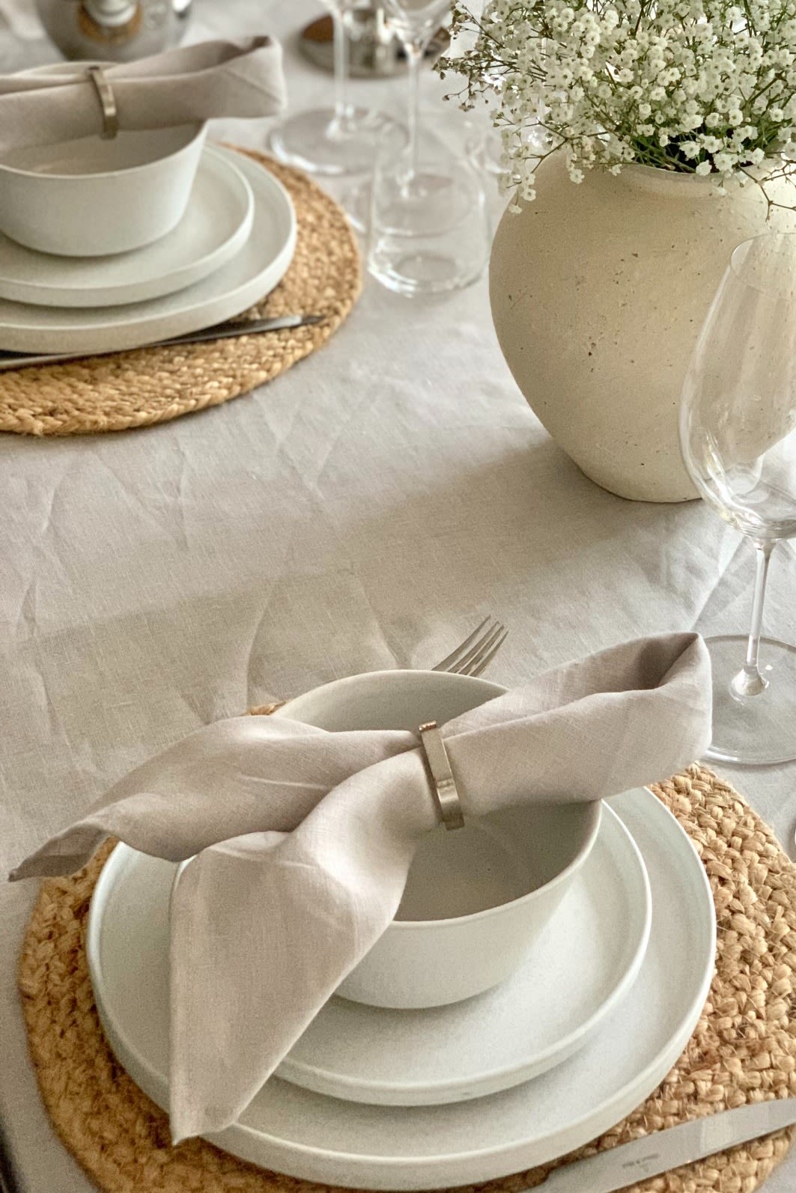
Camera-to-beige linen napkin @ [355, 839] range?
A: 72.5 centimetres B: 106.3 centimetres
A

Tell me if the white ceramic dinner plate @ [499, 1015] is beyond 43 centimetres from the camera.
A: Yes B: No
A

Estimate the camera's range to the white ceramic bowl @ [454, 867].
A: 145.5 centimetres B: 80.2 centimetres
B

